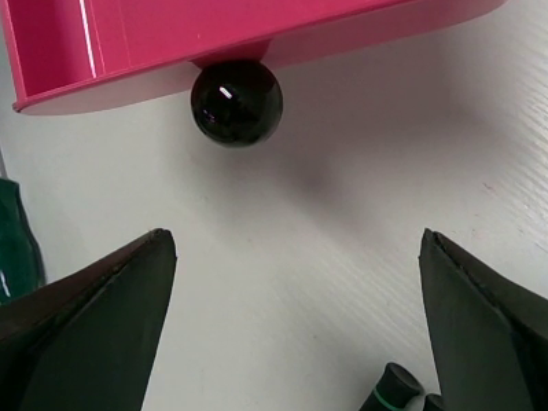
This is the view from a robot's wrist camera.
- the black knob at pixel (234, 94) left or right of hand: left
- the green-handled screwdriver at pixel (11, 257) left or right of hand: left
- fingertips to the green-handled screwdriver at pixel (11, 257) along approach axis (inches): 4.0
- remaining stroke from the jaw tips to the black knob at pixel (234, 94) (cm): 4.5
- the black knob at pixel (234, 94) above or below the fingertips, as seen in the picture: above
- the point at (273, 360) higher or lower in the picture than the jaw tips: lower
